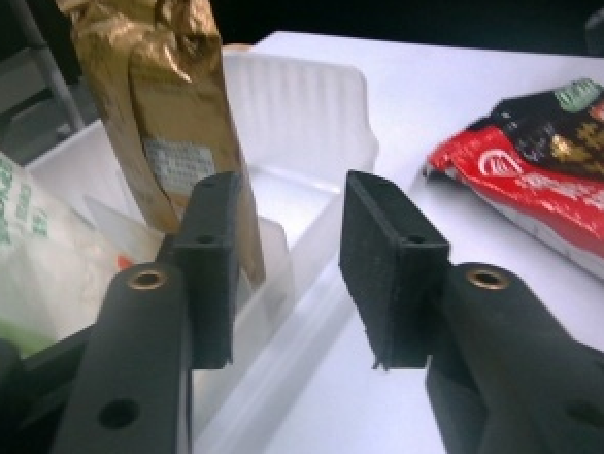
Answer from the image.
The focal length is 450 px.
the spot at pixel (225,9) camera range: 131.6 centimetres.
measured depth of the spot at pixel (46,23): 185.7 centimetres.
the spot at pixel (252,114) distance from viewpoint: 33.3 centimetres.
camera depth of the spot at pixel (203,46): 14.5 centimetres.
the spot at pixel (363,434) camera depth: 20.9 centimetres.
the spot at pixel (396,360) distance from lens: 9.2 centimetres.
